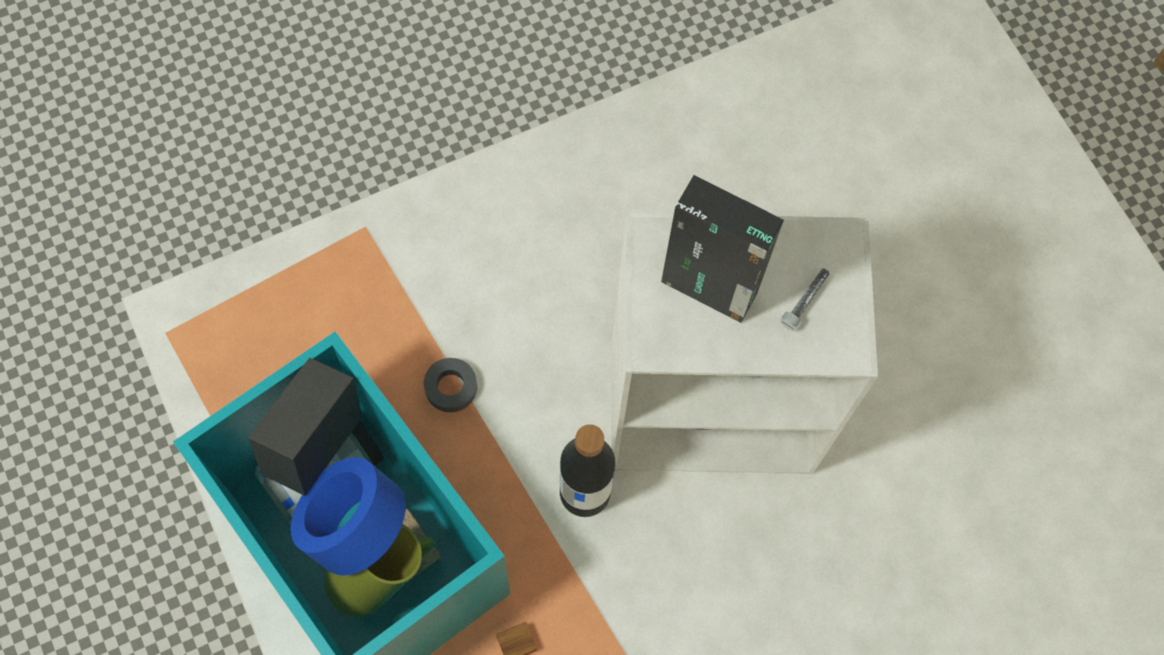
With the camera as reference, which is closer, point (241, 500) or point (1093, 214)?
point (241, 500)

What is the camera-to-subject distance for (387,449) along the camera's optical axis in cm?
171.9

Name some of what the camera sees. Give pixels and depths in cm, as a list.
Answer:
- block [306, 426]: 147.1 cm
- mug [374, 590]: 150.6 cm

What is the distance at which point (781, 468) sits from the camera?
5.644ft

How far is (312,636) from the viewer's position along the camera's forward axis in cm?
142.8

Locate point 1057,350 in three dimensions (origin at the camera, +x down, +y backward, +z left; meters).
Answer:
(0.028, -1.784, -0.580)

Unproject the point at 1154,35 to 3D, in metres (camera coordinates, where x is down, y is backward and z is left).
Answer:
(-0.532, -2.658, -1.042)

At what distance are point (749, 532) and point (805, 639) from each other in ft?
0.447

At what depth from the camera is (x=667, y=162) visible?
1.862 m

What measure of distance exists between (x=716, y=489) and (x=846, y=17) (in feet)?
2.201

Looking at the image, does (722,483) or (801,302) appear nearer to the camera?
(801,302)

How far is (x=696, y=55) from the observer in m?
2.625

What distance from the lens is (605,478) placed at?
157.0 cm

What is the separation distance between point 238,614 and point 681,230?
4.200 ft

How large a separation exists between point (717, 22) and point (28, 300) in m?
1.292

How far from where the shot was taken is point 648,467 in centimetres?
171.7

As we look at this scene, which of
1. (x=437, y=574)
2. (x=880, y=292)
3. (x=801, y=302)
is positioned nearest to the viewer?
(x=801, y=302)

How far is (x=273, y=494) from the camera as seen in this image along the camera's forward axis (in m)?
1.616
